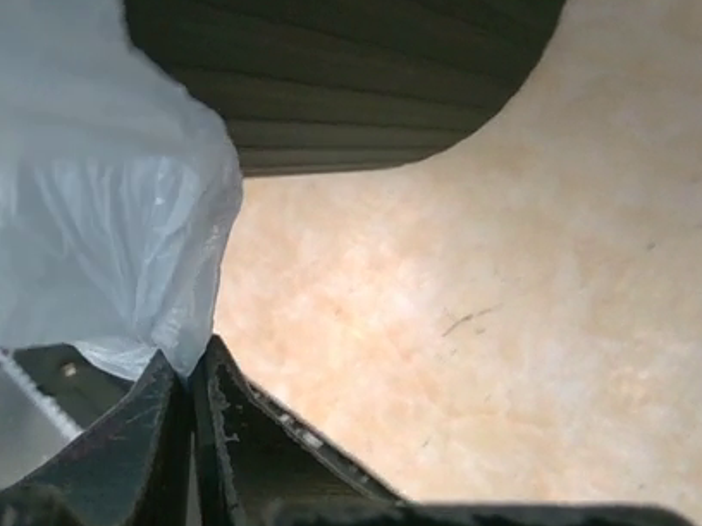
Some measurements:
Between the spot at pixel (375, 140) and the spot at pixel (291, 384), how far is it? In millimetres, please. Return JSON. Answer: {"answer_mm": 174}
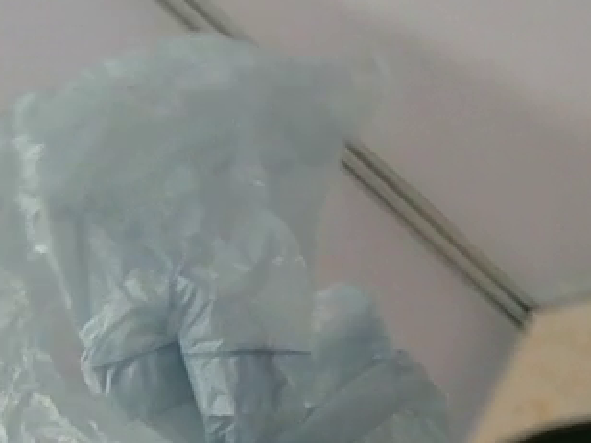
Between the spot at pixel (465, 332) and the spot at pixel (478, 307), how far is it? In millimetres, please. Return JSON. Answer: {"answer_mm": 41}
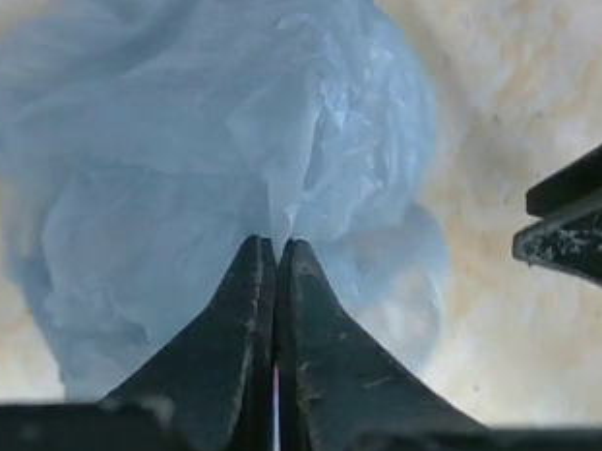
Between the spot at pixel (546, 436) and the spot at pixel (564, 196), how far is it? In millimetres, please. Return JSON. Answer: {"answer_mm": 331}
